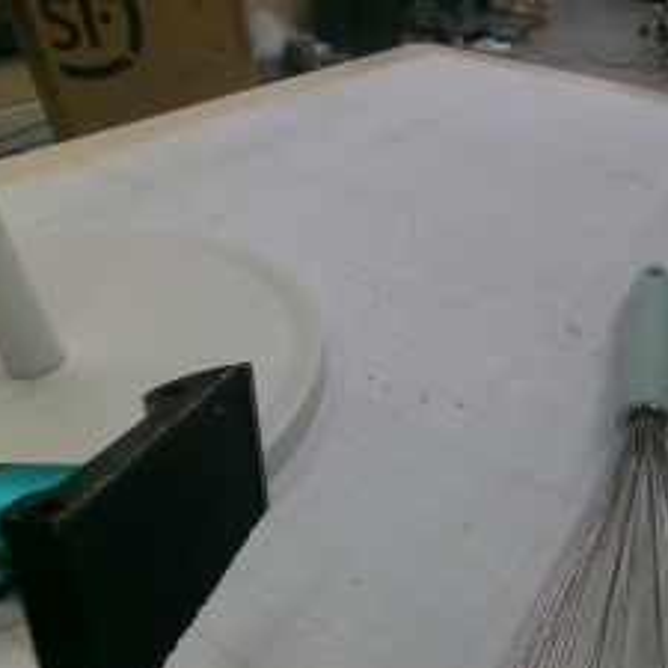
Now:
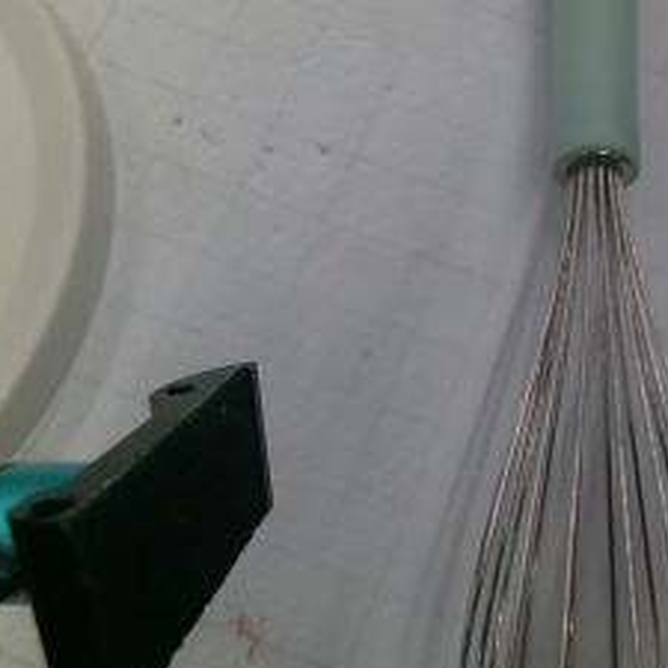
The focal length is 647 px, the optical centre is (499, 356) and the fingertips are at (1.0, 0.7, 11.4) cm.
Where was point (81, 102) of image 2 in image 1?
[320, 356]
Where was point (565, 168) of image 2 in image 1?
[625, 419]
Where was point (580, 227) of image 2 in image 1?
[633, 451]
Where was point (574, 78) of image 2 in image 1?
[635, 369]
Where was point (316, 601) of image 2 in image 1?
out of view
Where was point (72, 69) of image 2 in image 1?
[321, 345]
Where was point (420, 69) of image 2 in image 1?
[532, 373]
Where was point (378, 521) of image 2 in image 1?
[449, 647]
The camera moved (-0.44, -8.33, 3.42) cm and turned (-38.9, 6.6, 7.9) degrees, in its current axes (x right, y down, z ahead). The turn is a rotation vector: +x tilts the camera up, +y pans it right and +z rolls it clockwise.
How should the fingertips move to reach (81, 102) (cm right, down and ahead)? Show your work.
Same point in image 1: (320, 356)
Lens distortion: small
Without the rotation = (320, 356) rotated by (38.9, -6.6, -7.9) degrees = (137, -133)
Disparity in y = -133 - 102 = -235 px
Pixels from centre = -133 - 356 = -489 px
Depth = (focal length · move down - pixels from centre · move ahead) / disparity = (647 · (-8.33) - (-489) · 3.42) / (-235) = (-5389.51 - (-1672.38)) / (-235) = -3717.13 / (-235) = 15.8 cm
Right of the camera = (x - centre x) · depth / focal length = (81 - 499) · 15.8 / 647 = -10.2 cm
Down from the camera = (y - centre y) · depth / focal length = (102 - 356) · 15.8 / 647 = -6.2 cm
From the fingertips = (right, down, depth) - fingertips = (-10.2, -6.2, 15.8) - (1.0, 0.7, 11.4) = (-11.2, -6.9, 4.4) cm
Is that point where the fingertips would close? no
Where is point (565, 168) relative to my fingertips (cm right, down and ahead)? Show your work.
Same point in image 1: (625, 419)
Lens distortion: small
Without the rotation = (625, 419) rotated by (38.9, -6.6, -7.9) degrees = (537, -83)
Disparity in y = -83 - 168 = -251 px
Pixels from centre = -83 - 356 = -439 px
Depth = (focal length · move down - pixels from centre · move ahead) / disparity = (647 · (-8.33) - (-439) · 3.42) / (-251) = (-5389.51 - (-1501.38)) / (-251) = -3888.13 / (-251) = 15.5 cm
Right of the camera = (x - centre x) · depth / focal length = (565 - 499) · 15.5 / 647 = 1.6 cm
Down from the camera = (y - centre y) · depth / focal length = (168 - 356) · 15.5 / 647 = -4.5 cm
From the fingertips = (right, down, depth) - fingertips = (1.6, -4.5, 15.5) - (1.0, 0.7, 11.4) = (0.6, -5.2, 4.1) cm
Is that point where the fingertips would close? no
